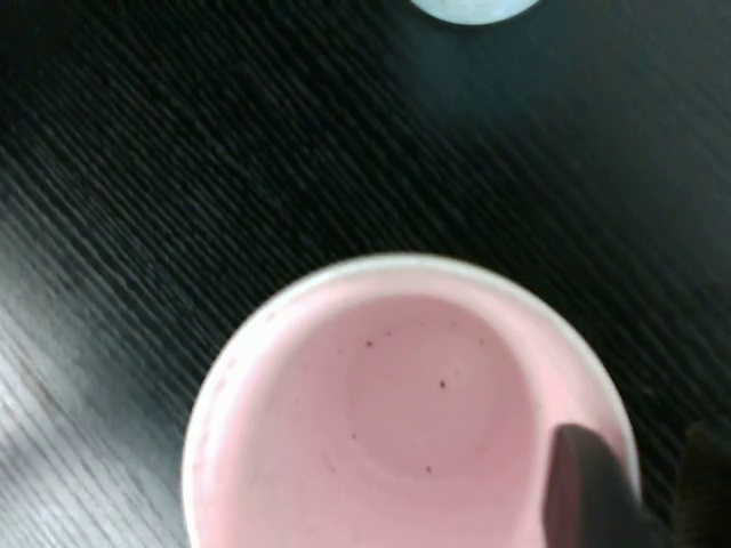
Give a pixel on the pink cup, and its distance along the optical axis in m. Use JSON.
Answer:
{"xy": [388, 424], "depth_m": 0.212}

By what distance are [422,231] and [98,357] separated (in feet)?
0.384

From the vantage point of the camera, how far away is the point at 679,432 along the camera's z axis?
0.210 m

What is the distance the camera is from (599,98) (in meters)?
0.210

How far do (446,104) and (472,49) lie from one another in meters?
0.018

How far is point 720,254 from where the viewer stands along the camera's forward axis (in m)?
0.207

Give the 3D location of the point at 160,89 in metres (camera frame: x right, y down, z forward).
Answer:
(-0.065, -0.064, 0.230)

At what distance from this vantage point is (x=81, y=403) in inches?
9.30

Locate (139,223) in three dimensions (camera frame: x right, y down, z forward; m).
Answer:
(-0.072, -0.020, 0.232)

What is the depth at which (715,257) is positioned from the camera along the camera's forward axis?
0.207 metres

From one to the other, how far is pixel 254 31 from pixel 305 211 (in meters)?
0.061

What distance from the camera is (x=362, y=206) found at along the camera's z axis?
22.1 cm

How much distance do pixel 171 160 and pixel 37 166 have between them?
0.048m

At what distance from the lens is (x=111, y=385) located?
235mm

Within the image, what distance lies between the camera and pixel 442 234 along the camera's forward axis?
0.714 feet
